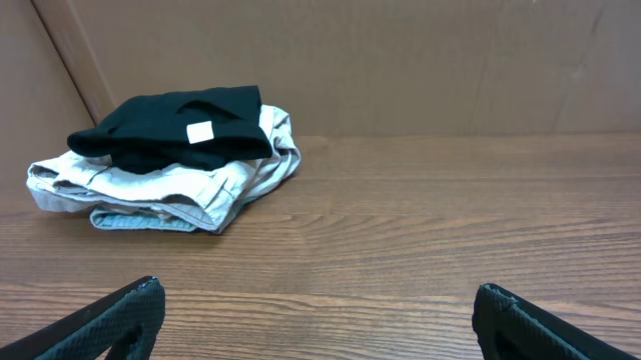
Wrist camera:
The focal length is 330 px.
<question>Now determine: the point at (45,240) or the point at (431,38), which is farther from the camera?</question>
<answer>the point at (431,38)</answer>
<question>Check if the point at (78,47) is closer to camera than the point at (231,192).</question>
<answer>no</answer>
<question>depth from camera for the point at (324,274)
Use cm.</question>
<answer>roughly 32.1 centimetres</answer>
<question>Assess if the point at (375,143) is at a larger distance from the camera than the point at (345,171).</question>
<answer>yes</answer>
